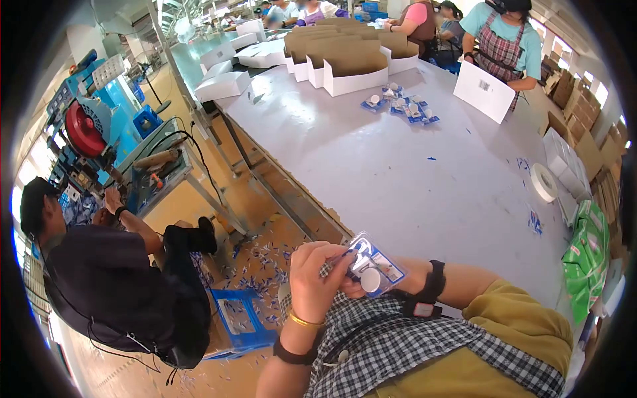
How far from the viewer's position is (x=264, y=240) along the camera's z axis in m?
1.258

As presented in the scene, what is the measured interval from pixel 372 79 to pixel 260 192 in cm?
105.3

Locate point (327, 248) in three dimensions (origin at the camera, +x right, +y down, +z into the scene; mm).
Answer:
(2, 65, 269)

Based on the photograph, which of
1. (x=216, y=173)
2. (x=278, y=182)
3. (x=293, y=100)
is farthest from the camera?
(x=216, y=173)

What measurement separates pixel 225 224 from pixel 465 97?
155.1 centimetres

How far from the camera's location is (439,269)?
0.963 feet

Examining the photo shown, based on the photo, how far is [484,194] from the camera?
481mm

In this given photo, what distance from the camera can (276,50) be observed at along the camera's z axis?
1.014 metres

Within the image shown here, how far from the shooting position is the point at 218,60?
41.05 inches

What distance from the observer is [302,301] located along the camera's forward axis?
0.248 meters

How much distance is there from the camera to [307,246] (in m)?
0.275

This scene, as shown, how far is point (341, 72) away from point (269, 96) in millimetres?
346

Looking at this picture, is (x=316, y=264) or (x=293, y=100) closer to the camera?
(x=316, y=264)

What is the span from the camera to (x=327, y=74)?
2.354 feet

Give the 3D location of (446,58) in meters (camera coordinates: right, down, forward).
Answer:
(1.379, -1.621, 1.599)

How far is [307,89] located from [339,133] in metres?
0.345

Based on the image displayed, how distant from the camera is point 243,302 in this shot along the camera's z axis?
0.891 meters

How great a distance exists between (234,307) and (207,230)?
0.535m

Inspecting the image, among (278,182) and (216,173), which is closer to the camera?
(278,182)

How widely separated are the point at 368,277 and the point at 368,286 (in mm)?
14

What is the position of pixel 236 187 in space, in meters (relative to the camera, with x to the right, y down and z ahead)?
(-0.702, -0.093, 1.486)

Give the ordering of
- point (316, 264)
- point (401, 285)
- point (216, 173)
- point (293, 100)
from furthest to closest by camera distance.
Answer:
1. point (216, 173)
2. point (293, 100)
3. point (401, 285)
4. point (316, 264)

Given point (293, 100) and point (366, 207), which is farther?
point (293, 100)
